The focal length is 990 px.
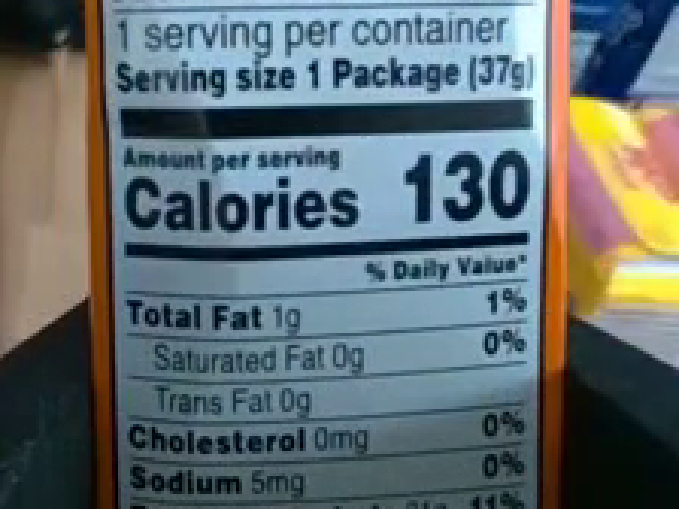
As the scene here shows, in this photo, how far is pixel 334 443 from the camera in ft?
0.27

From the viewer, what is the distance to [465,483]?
3.35 inches

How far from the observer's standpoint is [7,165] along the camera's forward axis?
23.24 inches

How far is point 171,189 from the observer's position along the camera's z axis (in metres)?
0.07

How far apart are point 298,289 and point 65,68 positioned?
63.4 centimetres

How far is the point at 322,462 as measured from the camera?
8.2cm

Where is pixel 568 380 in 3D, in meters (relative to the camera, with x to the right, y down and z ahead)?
(0.019, 0.010, 0.088)

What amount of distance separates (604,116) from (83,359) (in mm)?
234

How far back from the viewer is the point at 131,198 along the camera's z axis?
75mm

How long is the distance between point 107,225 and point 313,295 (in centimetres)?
1.7

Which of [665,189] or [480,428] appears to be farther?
[665,189]

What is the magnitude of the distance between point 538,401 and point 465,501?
1.1 cm

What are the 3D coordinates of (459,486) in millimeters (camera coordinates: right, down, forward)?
(9, 19, 85)

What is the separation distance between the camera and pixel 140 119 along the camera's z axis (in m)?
0.07

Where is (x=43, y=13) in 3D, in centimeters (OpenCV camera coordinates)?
(-20.7, -16.9, 65.7)

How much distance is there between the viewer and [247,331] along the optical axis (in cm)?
7.9

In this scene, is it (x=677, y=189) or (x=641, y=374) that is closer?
(x=641, y=374)

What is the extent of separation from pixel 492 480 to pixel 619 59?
34.6 centimetres

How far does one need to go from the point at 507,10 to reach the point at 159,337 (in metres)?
0.04

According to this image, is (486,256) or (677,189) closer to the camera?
(486,256)

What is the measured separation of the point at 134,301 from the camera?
0.08m
